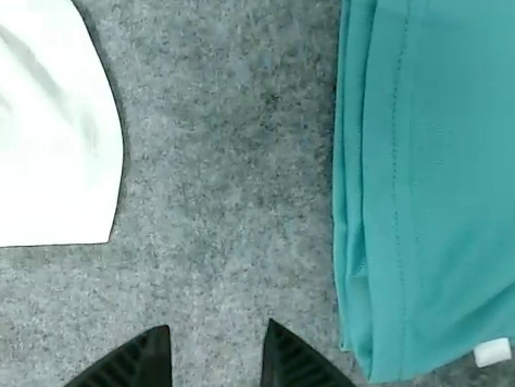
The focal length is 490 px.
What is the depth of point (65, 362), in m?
0.217
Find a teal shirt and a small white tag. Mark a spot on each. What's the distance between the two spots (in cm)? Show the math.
Teal shirt: at (439, 179), depth ≈ 19.2 cm
Small white tag: at (493, 351), depth ≈ 20.4 cm
Difference across the image ≈ 7.5 cm
Depth difference = 20.4 − 19.2 = 1.2 cm
Straight-line distance = √(difference across the image² + depth difference²) = √(7.5² + 1.2²) = 7.6 cm
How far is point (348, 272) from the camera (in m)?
0.197
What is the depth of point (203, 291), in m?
0.206
